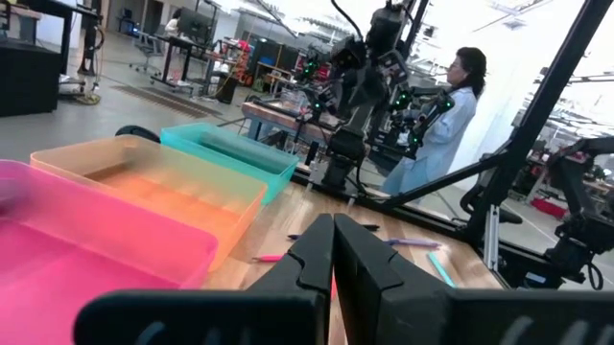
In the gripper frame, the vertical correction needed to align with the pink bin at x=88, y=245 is 0.134 metres down.
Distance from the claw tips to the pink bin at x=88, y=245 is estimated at 0.348 metres.
